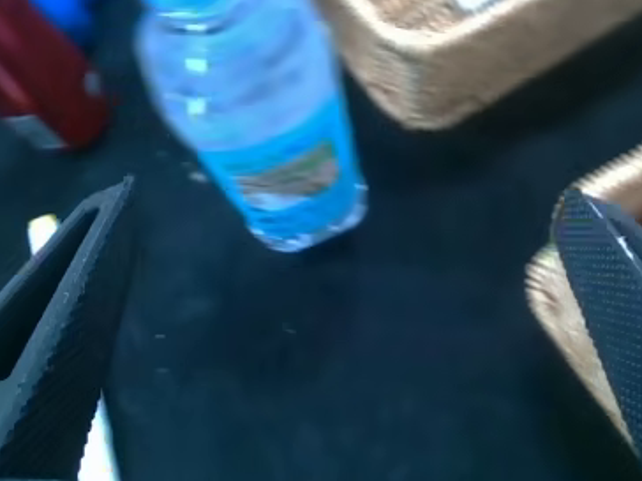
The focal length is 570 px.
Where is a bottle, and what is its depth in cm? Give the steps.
Position in the image: (237, 60)
Edges: (151, 99), (329, 40)
Size in pixels = sqrt((329 - 151)^2 + (99 - 40)^2) = 188 px
Actual size ≈ 5.9 cm
Distance = focal length * actual size / size in pixels = 570 * 5.9 / 188 = 17.9 cm
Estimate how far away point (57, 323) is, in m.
0.086
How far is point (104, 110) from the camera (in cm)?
33.4
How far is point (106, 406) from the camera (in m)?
0.276
